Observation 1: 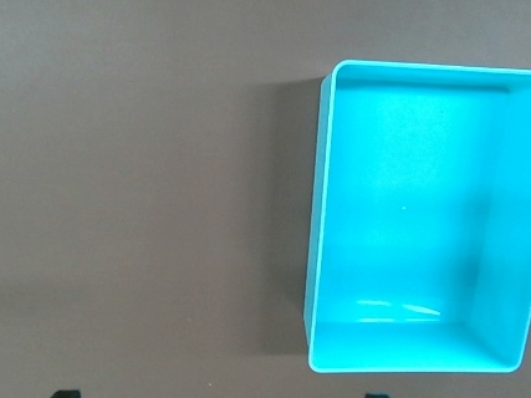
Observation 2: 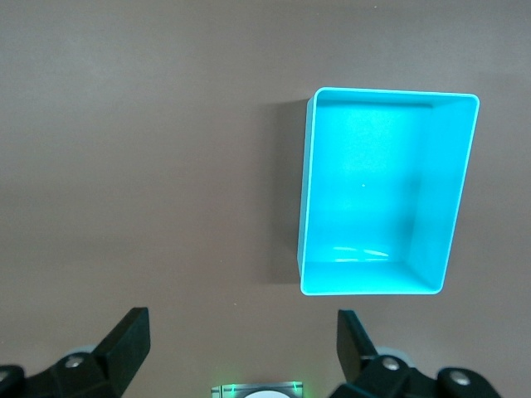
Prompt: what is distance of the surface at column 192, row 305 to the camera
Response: About 0.621 meters.

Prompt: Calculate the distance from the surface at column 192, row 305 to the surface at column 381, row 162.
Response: About 0.444 meters.

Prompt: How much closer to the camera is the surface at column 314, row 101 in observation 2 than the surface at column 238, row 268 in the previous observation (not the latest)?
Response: 0.141 meters.

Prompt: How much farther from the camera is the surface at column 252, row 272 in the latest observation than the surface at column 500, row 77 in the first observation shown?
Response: 0.107 meters.

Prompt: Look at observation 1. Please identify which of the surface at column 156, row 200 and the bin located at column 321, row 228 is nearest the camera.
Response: The bin located at column 321, row 228.

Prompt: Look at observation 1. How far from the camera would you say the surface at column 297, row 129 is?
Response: About 0.556 meters.

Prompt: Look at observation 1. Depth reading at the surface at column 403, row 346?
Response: About 0.554 meters.

